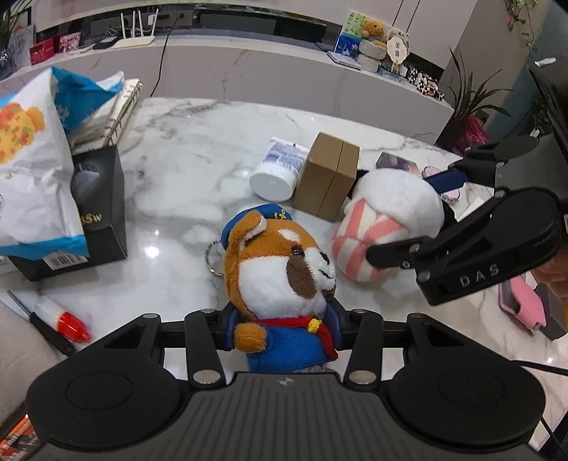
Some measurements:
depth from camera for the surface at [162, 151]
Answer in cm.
23.9

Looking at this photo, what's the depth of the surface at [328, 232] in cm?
22.4

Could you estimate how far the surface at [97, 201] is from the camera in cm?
14.0

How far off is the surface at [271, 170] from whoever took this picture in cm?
20.8

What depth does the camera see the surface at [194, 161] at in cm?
24.0

